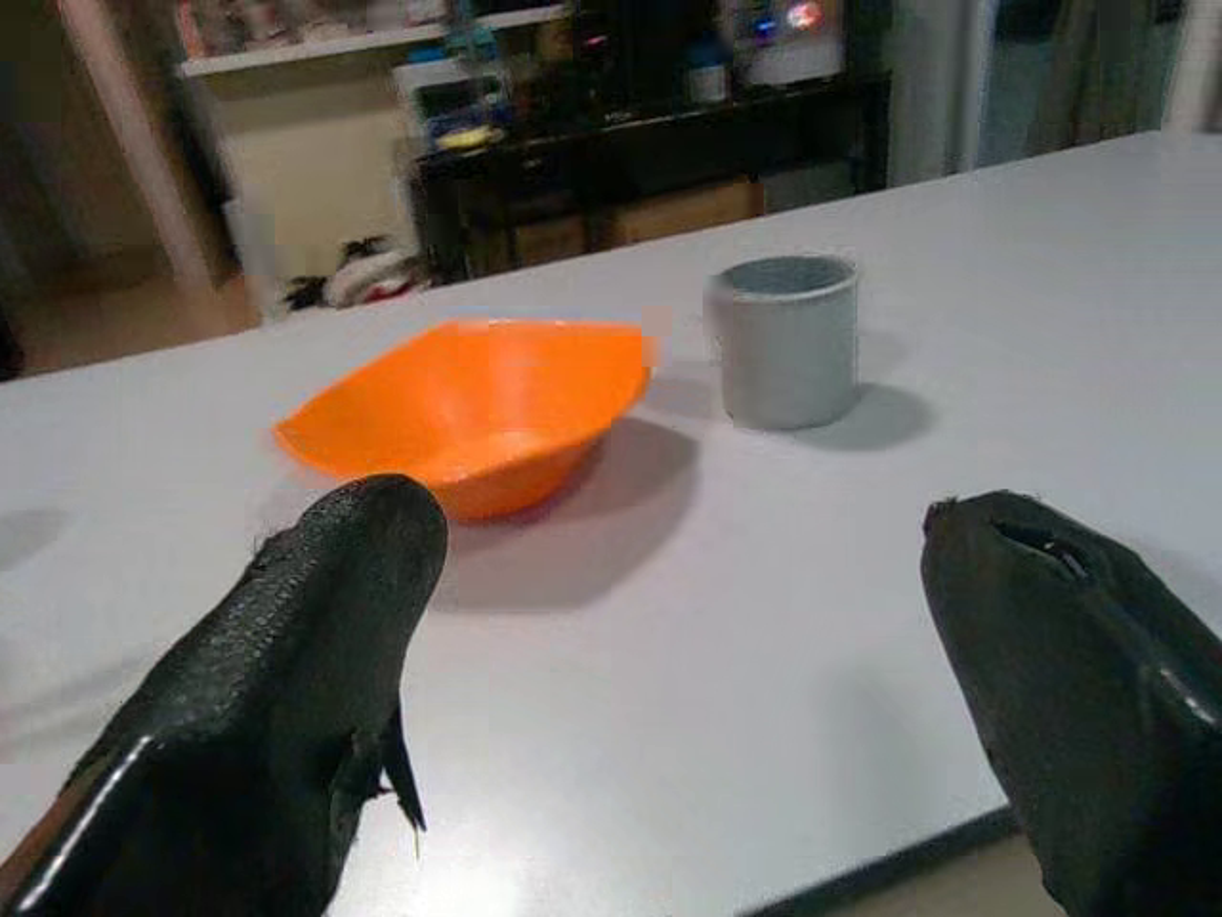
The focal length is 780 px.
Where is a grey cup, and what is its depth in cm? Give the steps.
Pixel: (785, 333)
Edge pixels: (715, 341), (856, 341)
Span in the image = 856 - 715 = 141 px
True span ≈ 7.6 cm
Distance from the camera = focal length · true span / span in the image = 780 · 7.6 / 141 = 42.0 cm
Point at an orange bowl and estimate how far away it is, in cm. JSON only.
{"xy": [468, 402], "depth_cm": 46.3}
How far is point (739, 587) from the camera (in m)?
0.323
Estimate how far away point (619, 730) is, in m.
0.266
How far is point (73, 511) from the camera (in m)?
0.463
